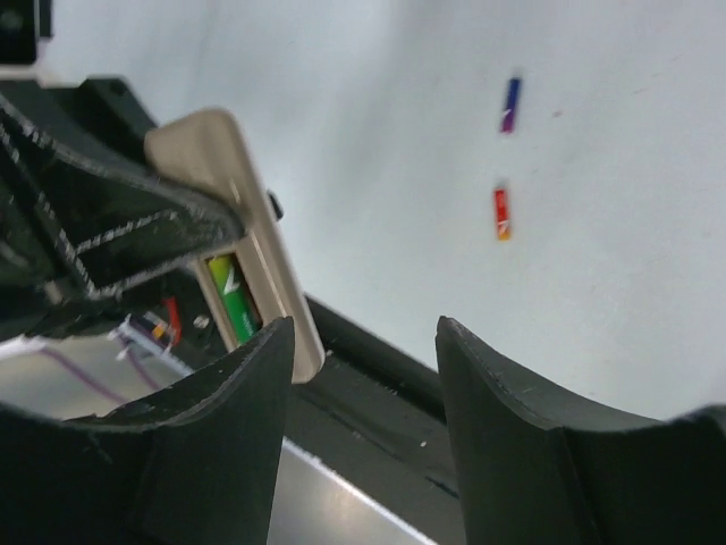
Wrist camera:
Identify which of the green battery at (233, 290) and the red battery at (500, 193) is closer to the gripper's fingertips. green battery
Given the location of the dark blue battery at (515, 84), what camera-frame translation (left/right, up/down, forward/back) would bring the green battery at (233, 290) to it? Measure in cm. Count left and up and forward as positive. [-18.1, 16.2, 15.6]
